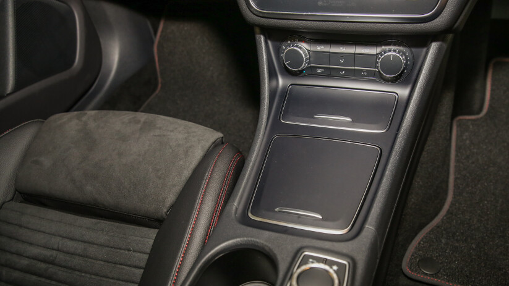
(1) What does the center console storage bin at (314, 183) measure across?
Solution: 15.0 centimeters
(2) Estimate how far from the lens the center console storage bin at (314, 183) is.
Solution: 60.9 centimeters
